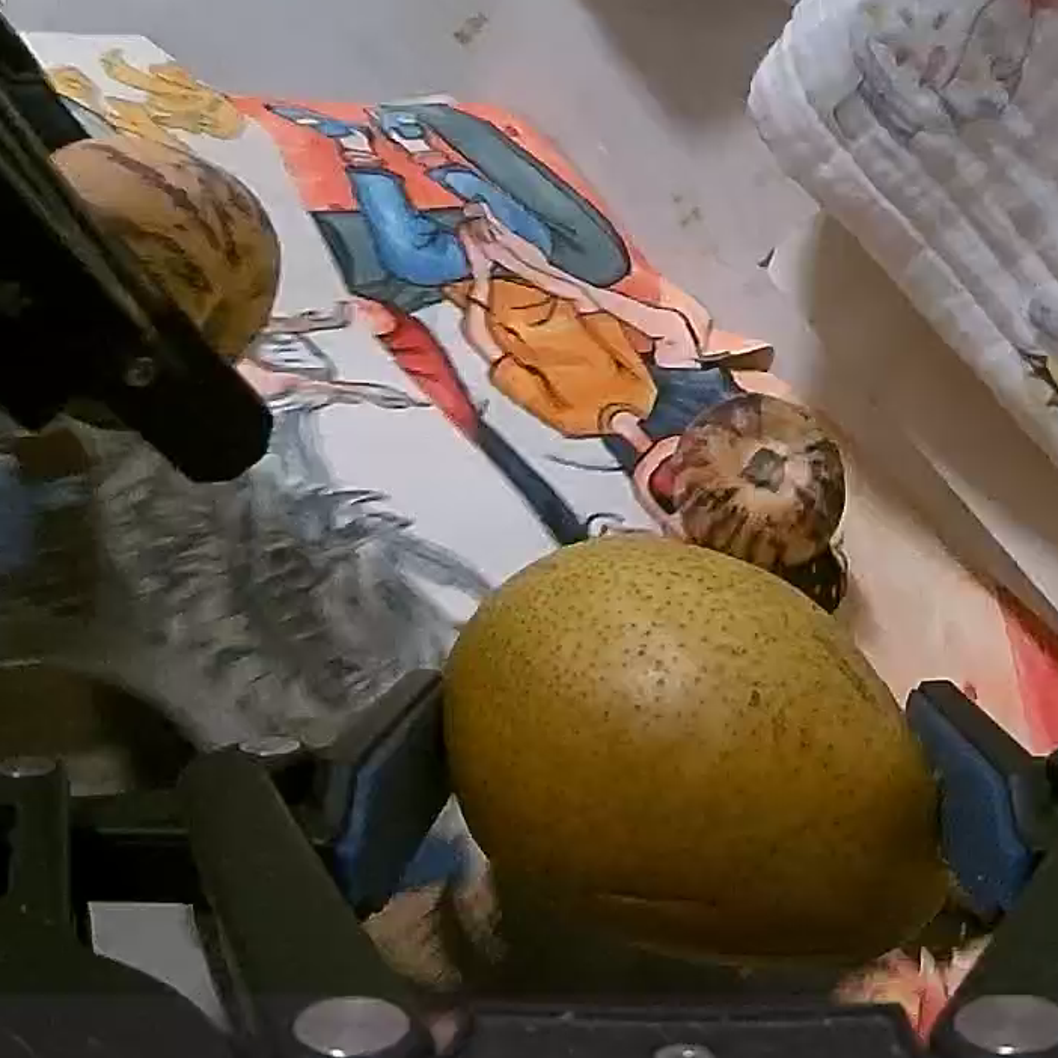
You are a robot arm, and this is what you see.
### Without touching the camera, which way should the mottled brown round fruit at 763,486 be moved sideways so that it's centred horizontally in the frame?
left

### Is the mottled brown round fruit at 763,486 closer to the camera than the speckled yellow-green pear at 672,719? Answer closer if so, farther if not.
farther

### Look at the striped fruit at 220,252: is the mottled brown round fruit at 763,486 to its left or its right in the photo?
right

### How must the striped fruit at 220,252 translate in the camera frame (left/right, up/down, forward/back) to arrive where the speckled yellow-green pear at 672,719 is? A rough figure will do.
right 7 cm, down 6 cm, back 6 cm

